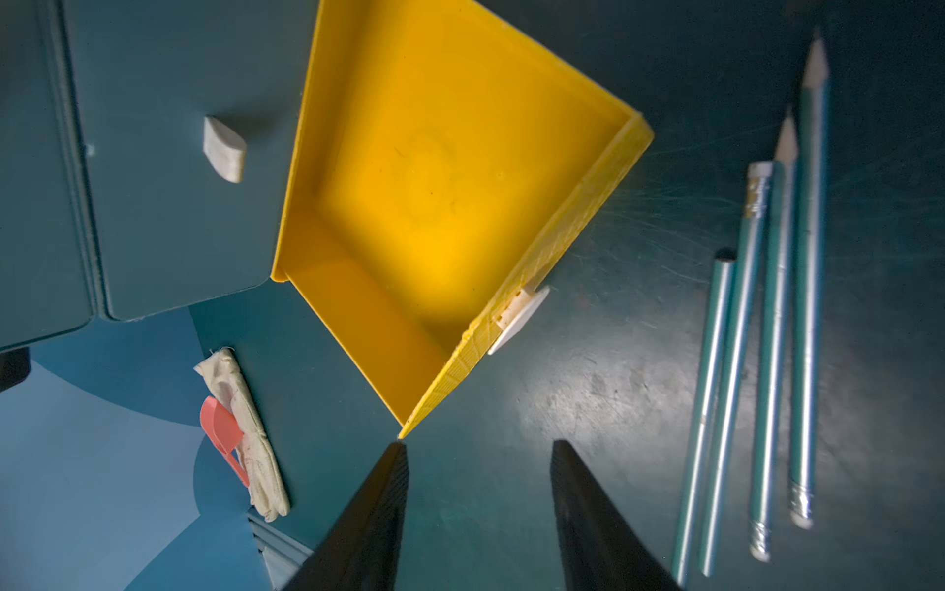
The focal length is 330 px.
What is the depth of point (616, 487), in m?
0.190
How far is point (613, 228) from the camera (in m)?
0.163
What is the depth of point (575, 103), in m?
0.159
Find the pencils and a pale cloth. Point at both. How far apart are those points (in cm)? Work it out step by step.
Pencils: pixel (776, 328), depth ≈ 13.5 cm
Pale cloth: pixel (250, 438), depth ≈ 48.4 cm
Offset in the image plane ≈ 48.6 cm
Depth offset = 48.4 − 13.5 = 34.9 cm
Straight-line distance = √(offset in the image plane² + depth offset²) = √(48.6² + 34.9²) = 59.8 cm
